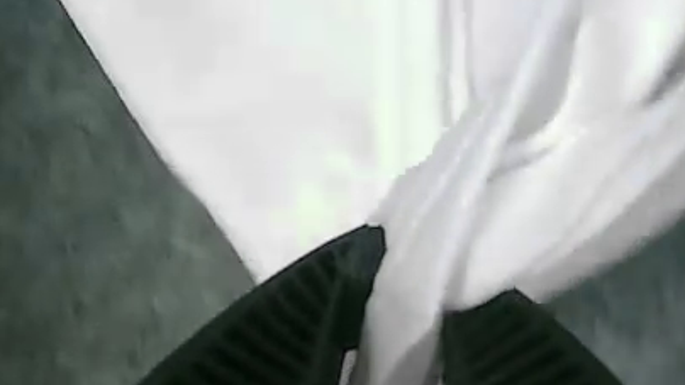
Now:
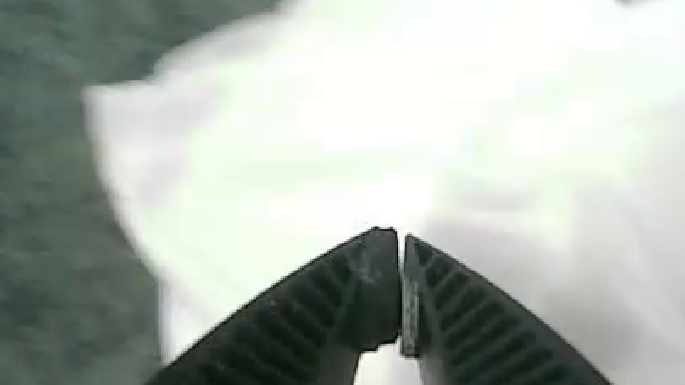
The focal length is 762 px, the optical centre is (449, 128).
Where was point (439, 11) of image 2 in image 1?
out of view
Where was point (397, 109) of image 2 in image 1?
out of view
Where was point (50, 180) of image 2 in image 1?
out of view
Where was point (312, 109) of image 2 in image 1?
out of view
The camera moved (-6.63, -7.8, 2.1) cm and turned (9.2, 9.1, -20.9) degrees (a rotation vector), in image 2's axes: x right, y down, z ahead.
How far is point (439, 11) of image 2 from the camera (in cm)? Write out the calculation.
Match in image 1: out of view, so can't triangulate
Depth ≈ 17.7 cm
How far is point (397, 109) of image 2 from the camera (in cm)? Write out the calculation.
Match in image 1: out of view, so can't triangulate
Depth ≈ 17.6 cm
